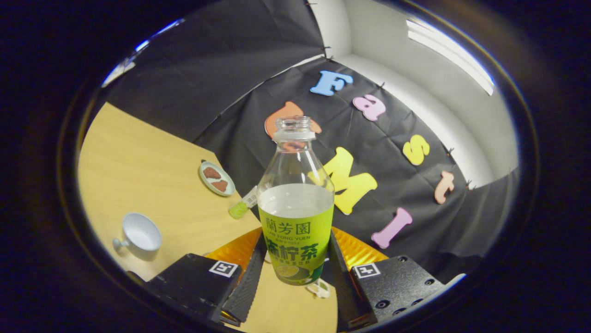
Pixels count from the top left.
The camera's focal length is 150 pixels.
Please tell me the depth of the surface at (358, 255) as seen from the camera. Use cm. 8.6 centimetres
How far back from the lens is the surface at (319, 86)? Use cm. 89.7 centimetres
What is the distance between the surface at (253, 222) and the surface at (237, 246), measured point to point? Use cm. 53.4 centimetres
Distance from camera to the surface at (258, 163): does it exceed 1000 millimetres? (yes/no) no
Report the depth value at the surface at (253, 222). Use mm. 578 millimetres
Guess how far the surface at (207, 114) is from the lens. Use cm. 79.0 centimetres
